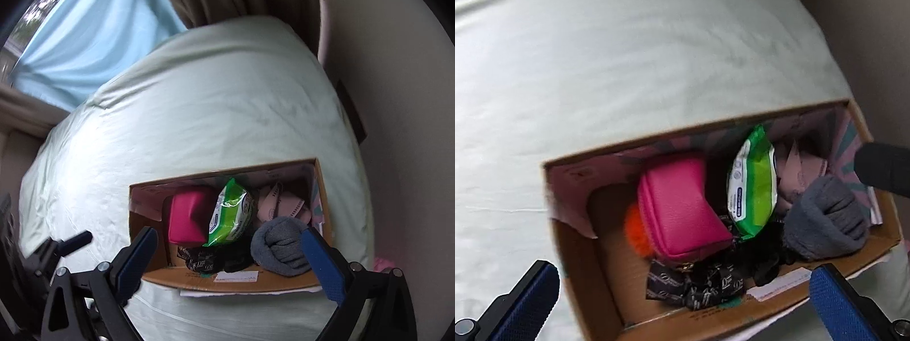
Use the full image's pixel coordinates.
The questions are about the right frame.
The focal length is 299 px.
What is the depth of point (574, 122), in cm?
33.1
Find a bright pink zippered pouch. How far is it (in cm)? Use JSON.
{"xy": [679, 208], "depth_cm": 23.8}
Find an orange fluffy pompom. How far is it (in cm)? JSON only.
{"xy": [635, 230], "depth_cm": 26.8}
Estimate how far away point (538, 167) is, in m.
0.314
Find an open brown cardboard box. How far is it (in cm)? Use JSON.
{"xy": [608, 310], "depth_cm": 26.1}
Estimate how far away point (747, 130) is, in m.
0.266
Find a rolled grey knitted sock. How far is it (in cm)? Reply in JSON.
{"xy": [825, 222], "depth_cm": 24.1}
